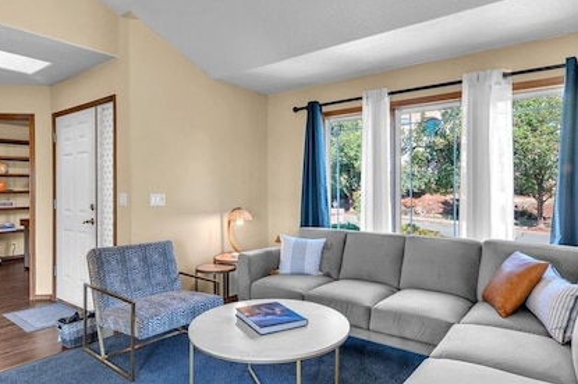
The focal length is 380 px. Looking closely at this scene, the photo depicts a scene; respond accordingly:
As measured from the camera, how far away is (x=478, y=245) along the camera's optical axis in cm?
297

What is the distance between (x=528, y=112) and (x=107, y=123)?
3.81m

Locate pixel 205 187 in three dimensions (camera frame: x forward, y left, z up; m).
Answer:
(4.06, 0.88, 0.04)

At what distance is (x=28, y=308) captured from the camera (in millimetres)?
4050

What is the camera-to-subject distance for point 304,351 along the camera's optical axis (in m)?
1.75

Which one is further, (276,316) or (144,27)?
(144,27)

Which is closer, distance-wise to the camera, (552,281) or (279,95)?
(552,281)

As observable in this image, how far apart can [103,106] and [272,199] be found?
210cm

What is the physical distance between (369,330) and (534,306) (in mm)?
1049

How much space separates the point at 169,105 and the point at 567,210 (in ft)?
11.4

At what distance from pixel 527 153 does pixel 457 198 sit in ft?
2.17

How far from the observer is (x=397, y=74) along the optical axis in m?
3.82

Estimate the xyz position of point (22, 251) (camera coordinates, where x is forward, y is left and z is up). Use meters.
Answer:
(6.90, 4.84, -1.09)

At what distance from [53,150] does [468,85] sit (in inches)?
173

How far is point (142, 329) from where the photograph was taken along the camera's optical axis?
2.52m

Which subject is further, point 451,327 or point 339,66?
point 339,66

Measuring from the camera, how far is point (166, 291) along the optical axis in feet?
10.5

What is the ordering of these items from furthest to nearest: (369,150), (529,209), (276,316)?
(369,150) → (529,209) → (276,316)

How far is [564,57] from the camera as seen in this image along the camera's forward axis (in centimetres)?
298

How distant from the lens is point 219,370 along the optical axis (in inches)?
101

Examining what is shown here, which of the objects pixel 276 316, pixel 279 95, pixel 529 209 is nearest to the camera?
pixel 276 316

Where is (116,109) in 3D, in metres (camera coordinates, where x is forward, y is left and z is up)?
(3.56, 1.58, 0.75)

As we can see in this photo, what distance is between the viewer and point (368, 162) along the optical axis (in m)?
3.87
